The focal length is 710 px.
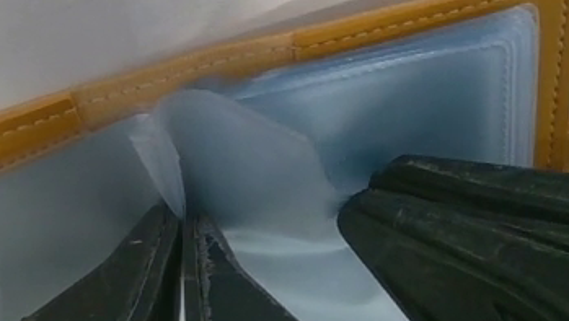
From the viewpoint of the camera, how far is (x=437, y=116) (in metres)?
0.150

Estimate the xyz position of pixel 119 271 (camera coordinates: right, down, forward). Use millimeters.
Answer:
(-24, 16, 102)

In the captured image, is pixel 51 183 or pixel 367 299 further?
pixel 367 299

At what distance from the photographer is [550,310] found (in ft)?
0.330

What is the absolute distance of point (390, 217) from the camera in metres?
0.129

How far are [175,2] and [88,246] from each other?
0.053m

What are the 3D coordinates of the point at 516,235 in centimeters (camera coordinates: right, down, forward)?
(3.5, 1.2, 11.4)

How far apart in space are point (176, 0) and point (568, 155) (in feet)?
0.351

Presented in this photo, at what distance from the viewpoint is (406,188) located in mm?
141

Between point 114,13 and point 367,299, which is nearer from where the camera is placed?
point 114,13

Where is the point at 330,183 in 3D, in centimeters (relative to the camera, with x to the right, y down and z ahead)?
(0.9, 0.5, 14.7)

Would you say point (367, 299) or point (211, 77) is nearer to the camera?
point (211, 77)

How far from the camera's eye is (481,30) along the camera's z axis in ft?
0.482

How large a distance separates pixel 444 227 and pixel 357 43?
4.2 cm

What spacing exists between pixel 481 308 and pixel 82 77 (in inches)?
3.09

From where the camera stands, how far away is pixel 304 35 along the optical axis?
138 millimetres

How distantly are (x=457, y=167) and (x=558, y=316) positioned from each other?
0.040 m

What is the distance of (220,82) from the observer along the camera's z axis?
0.135 m

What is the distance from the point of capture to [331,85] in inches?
5.45

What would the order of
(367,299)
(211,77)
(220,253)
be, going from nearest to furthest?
(220,253) < (211,77) < (367,299)

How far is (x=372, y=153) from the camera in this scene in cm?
14.8

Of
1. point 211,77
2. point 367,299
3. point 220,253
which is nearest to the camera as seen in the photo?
point 220,253

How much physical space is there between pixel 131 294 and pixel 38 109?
0.048 metres
